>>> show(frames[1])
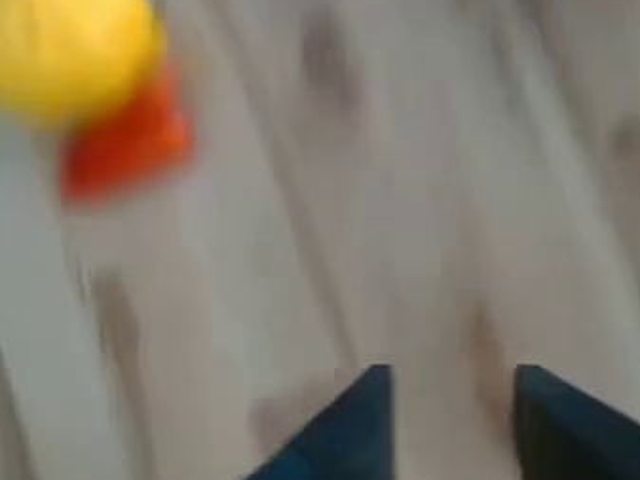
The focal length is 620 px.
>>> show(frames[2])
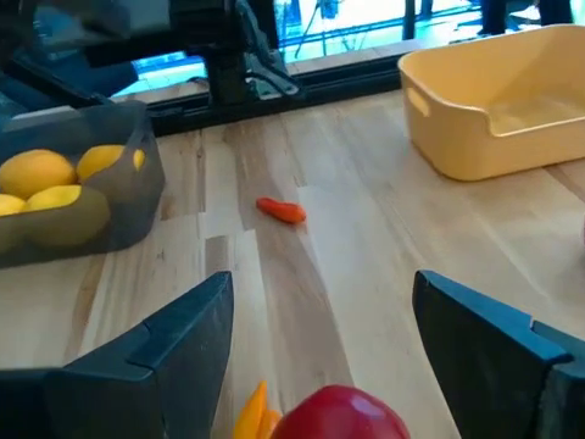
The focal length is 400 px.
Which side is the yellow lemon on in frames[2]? left
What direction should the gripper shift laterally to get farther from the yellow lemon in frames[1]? right
